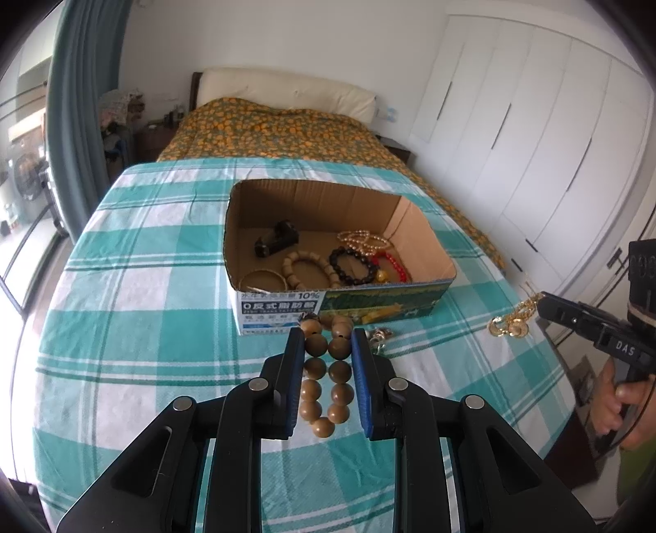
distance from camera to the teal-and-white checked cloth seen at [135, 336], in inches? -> 9.1
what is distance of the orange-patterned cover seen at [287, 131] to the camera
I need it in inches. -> 68.9
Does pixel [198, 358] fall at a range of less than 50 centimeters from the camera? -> yes
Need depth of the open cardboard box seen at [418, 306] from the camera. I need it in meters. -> 0.328
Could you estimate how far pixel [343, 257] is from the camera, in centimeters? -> 41.0
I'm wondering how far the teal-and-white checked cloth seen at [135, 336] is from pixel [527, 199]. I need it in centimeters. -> 226.8
